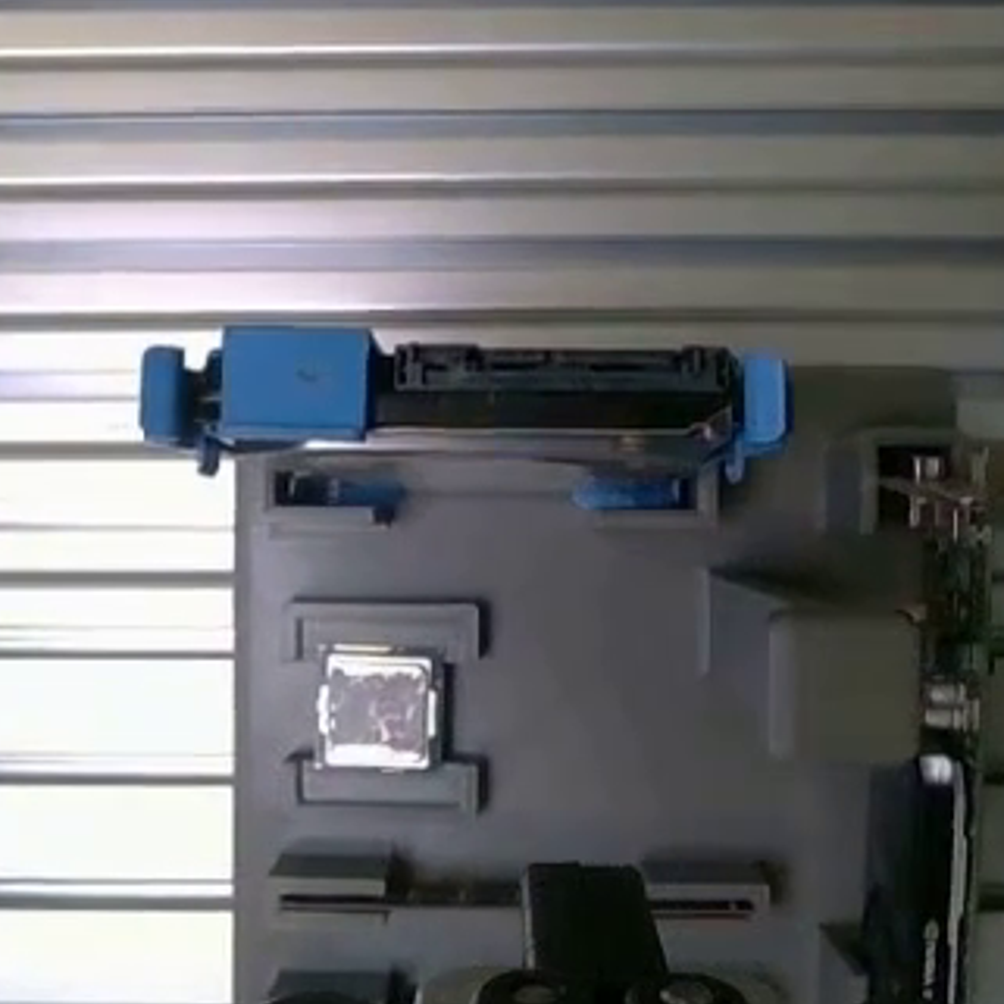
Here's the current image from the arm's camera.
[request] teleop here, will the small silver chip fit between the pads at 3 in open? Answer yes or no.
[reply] Yes
